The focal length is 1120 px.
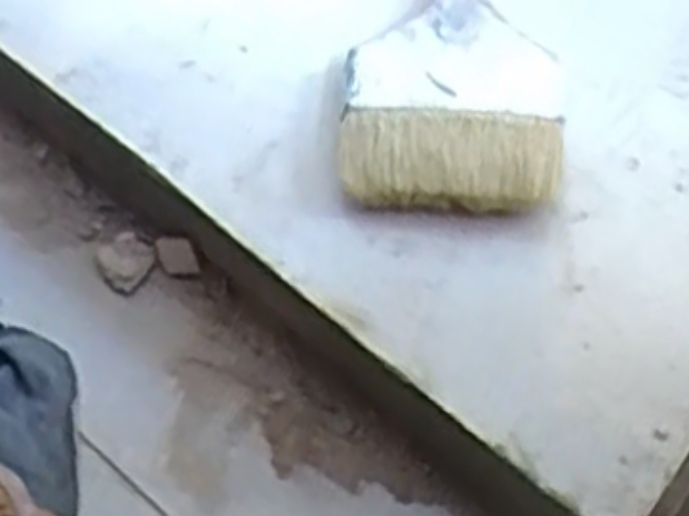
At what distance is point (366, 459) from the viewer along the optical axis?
47.2 cm

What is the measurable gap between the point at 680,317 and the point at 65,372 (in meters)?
0.266

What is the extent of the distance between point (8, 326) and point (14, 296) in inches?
0.69

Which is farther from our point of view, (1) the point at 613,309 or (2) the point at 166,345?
(2) the point at 166,345

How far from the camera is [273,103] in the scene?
1.698ft

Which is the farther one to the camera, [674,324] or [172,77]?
[172,77]

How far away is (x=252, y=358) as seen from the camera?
0.503 meters

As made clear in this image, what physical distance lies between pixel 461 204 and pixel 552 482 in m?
0.122

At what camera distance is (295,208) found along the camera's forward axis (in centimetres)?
48.6

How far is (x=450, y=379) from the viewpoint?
0.443 m

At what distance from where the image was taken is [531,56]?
506 mm

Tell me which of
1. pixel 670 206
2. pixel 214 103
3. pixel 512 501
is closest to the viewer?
pixel 512 501

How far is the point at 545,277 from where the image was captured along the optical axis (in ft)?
1.496

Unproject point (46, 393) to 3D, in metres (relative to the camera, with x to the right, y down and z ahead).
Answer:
(-0.129, 0.059, 0.498)

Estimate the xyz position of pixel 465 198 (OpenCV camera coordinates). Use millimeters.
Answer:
(50, -25, 466)

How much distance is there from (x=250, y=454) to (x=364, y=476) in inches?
1.98

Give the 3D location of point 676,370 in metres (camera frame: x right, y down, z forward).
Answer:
(0.129, 0.044, 0.432)

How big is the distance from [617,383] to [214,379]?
0.582 feet

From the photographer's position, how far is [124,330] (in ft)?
1.700

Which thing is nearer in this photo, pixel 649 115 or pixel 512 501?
pixel 512 501

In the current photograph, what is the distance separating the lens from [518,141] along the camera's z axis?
1.524 feet

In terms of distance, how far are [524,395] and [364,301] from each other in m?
0.077

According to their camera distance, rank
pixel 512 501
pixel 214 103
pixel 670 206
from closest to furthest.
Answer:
pixel 512 501 < pixel 670 206 < pixel 214 103
